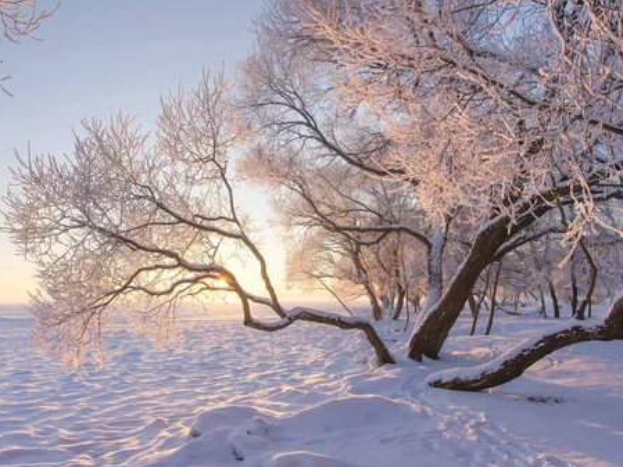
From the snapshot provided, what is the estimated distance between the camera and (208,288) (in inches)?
323

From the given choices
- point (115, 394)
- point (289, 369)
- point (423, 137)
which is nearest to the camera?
point (423, 137)

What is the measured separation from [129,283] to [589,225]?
6742 mm

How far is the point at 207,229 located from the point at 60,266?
8.11 feet

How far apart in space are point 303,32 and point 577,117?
5021 millimetres

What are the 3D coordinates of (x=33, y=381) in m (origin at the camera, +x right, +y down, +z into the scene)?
(-5.60, 2.99, 9.18)

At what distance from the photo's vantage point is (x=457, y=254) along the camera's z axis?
56.0 ft

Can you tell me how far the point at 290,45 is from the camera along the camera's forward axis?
25.2ft

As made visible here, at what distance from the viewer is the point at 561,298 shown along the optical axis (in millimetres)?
53300

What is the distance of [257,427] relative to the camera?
5.02 meters

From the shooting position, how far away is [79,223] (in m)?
7.22

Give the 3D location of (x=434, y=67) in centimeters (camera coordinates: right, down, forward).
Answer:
(103, -139, 387)

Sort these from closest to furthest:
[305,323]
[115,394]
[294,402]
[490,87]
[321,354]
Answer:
[490,87] < [294,402] < [115,394] < [321,354] < [305,323]

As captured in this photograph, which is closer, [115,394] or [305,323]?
[115,394]

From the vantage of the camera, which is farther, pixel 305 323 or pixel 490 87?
pixel 305 323

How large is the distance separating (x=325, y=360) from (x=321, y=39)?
24.0 ft

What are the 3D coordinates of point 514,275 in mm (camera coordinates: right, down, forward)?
(11985, 2462, 27819)

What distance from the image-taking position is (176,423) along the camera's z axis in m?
6.04

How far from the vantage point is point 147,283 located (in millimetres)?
8263

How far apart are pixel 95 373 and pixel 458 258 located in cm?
1297

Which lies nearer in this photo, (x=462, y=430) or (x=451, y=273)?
(x=462, y=430)

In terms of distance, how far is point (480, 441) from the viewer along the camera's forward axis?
4.71 meters

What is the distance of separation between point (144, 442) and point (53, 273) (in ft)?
11.1
